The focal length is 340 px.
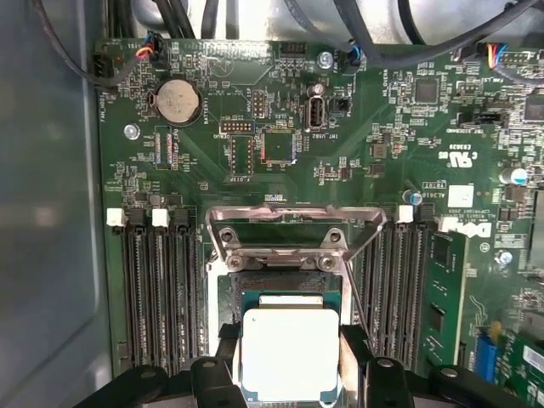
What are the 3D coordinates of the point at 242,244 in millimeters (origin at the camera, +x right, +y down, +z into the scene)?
(-15, 19, 176)

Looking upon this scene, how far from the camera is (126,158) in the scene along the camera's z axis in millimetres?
168

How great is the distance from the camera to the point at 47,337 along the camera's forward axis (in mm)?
131

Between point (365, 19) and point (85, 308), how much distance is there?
0.666ft

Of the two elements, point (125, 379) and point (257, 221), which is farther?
point (257, 221)

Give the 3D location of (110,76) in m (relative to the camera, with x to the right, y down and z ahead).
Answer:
(-0.077, -0.062, 0.159)

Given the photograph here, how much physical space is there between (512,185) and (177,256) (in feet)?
0.592

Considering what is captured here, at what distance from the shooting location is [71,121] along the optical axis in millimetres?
148

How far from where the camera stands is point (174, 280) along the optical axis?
0.175 m

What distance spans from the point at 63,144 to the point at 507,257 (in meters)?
0.227

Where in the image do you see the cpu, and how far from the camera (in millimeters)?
(289,352), 143 millimeters

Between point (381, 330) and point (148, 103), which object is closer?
point (148, 103)

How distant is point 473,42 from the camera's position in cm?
15.9

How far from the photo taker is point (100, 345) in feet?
0.570

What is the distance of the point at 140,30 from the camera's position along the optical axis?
0.578 ft

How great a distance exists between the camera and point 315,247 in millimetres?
175

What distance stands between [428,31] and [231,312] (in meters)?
0.183
